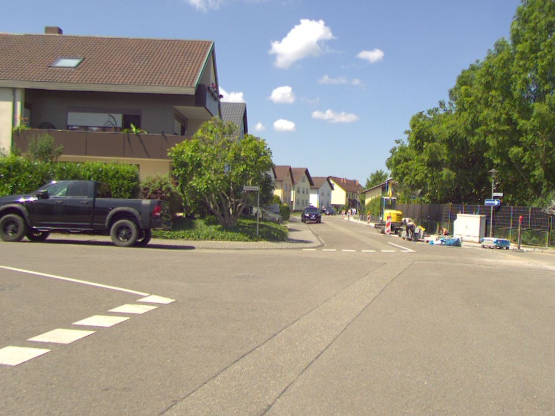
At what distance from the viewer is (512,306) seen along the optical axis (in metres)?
8.10

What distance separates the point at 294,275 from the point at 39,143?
1634cm

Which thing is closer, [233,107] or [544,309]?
[544,309]

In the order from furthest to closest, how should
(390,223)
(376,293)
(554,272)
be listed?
(390,223), (554,272), (376,293)

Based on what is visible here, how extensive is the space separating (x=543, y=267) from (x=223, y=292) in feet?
33.8

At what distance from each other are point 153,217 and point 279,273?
722 cm

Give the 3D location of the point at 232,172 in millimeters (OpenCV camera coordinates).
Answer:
(-1798, -1379, 21690)

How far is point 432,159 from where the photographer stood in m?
33.9

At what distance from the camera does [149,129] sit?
28192 millimetres

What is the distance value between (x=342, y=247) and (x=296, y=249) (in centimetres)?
272

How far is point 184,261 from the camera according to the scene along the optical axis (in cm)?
1256

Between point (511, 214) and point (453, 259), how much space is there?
1574cm

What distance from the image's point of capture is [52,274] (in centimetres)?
988

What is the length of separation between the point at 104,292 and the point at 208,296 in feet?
5.22

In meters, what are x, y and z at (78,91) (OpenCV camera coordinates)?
(-10.34, -5.80, 28.33)

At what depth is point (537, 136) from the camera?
28916mm

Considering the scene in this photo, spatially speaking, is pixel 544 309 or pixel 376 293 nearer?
pixel 544 309

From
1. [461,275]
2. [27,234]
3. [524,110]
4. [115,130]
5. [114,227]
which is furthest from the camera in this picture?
[524,110]

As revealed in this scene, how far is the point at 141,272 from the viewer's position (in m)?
10.5

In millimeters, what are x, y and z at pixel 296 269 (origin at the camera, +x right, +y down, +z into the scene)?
(421, 1316, 12075)

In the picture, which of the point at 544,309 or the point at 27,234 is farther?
the point at 27,234

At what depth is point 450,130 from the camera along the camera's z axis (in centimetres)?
3244

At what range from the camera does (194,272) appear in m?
10.8
